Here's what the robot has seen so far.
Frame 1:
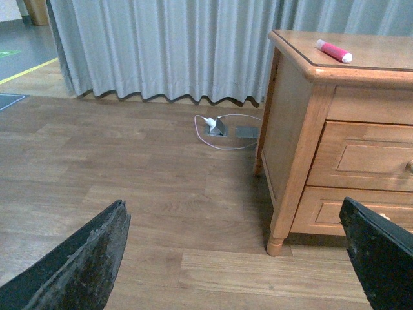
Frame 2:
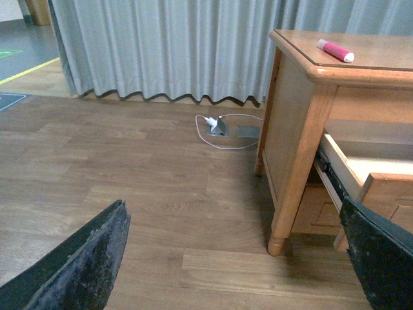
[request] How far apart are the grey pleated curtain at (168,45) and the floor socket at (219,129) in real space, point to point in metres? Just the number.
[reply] 0.55
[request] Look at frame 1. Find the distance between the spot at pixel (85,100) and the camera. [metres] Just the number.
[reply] 1.54
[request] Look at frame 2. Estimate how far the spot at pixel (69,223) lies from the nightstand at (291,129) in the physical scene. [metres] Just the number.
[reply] 0.70
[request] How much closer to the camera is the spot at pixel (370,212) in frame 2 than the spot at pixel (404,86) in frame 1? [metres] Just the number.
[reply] 0.31
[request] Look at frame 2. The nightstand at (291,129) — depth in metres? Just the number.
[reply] 0.55
